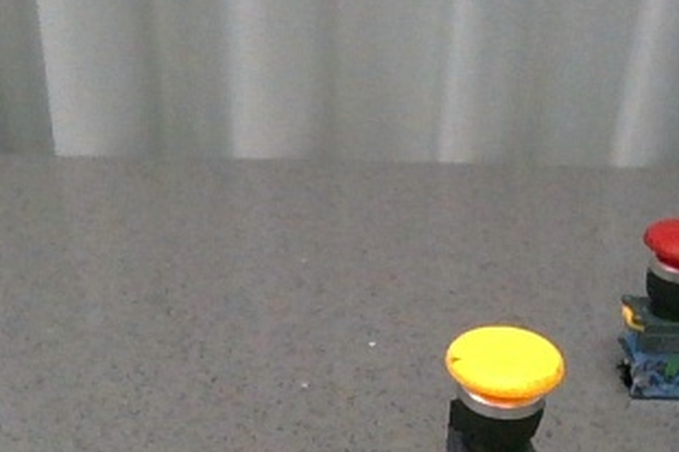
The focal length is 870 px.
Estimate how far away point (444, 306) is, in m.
0.477
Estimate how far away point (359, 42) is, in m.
0.676
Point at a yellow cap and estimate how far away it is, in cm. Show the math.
Position in the image: (509, 365)
Edges: (446, 357), (563, 369)
Apparent size = sqrt((563 - 446)**2 + (369 - 357)**2) = 118 px
Actual size ~ 3.8 cm
Depth = focal length * actual size / apparent size = 870 * 3.8 / 118 = 28.0 cm
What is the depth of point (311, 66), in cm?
67.8
